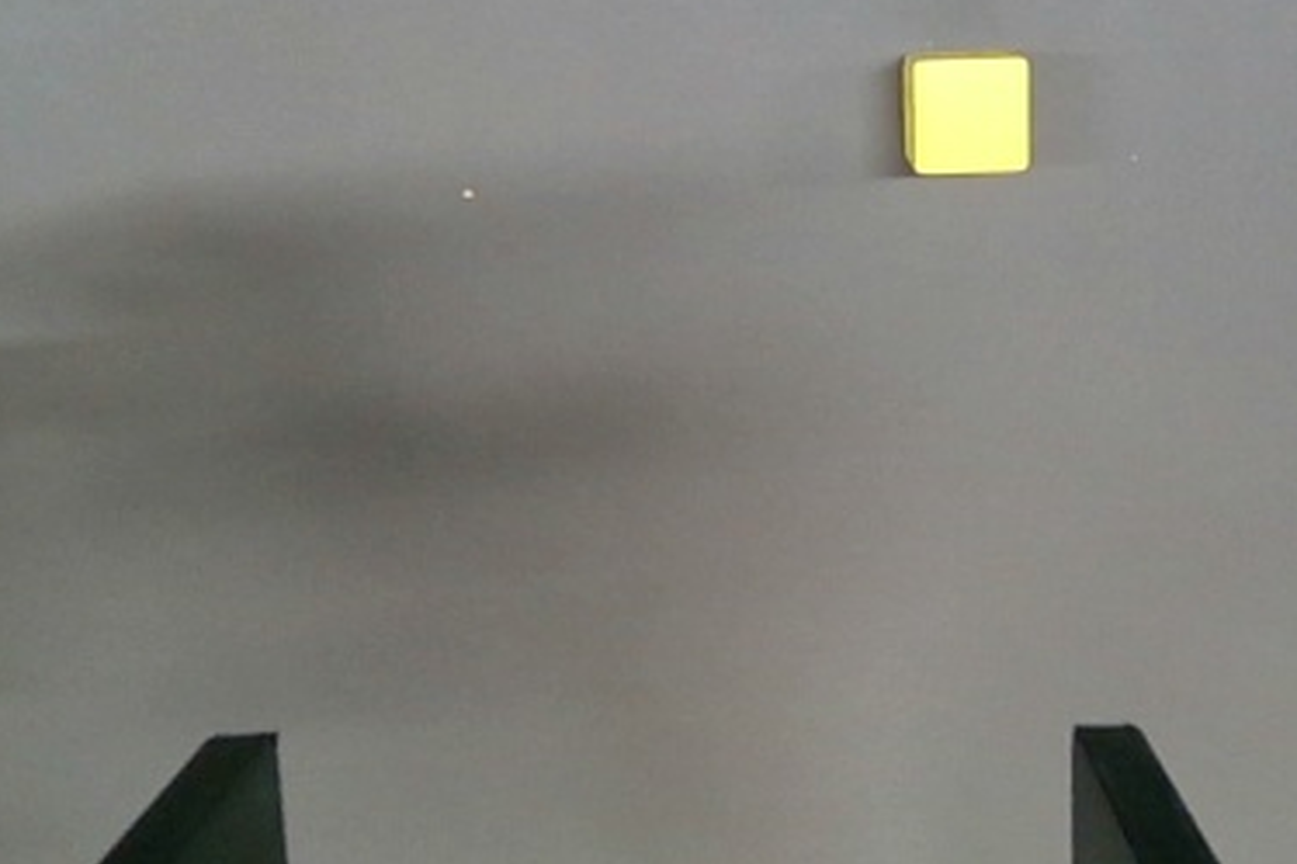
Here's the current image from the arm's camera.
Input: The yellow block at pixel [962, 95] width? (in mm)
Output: 52 millimetres
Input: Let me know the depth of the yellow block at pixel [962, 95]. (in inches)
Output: 22.7 inches
